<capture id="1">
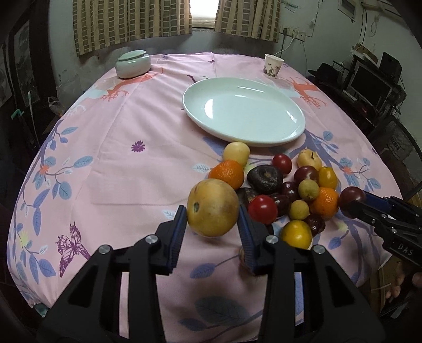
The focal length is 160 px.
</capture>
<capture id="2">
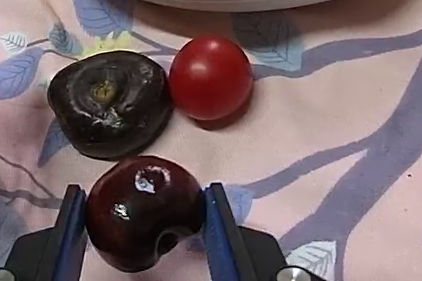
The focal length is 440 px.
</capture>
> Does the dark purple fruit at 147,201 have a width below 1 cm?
No.
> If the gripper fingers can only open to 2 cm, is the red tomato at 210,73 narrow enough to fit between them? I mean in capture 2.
No.
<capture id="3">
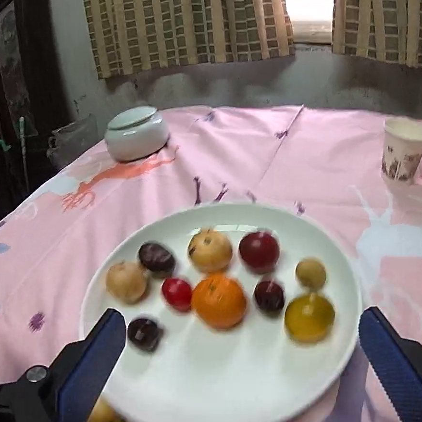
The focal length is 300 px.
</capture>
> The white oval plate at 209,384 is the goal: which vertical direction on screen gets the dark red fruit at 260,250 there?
Down.
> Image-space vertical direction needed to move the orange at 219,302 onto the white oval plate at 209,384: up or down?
Down.
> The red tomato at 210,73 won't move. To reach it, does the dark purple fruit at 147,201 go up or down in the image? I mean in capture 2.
Up.
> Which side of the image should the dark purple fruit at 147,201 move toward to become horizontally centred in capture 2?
Right.
